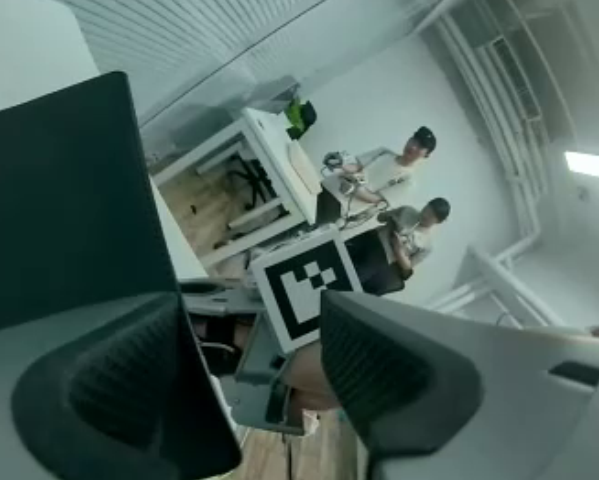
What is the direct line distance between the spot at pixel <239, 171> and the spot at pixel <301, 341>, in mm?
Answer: That's roughly 2913 mm.
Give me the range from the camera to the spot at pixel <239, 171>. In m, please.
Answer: Somewhere near 2.901 m.
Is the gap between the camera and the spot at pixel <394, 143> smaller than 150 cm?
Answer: no
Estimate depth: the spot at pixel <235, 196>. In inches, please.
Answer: 106.3 in, roughly.
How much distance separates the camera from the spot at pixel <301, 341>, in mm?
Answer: The camera is 179 mm from the spot at pixel <301, 341>.
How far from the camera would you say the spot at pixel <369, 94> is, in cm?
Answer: The spot at pixel <369, 94> sits about 309.8 cm away.
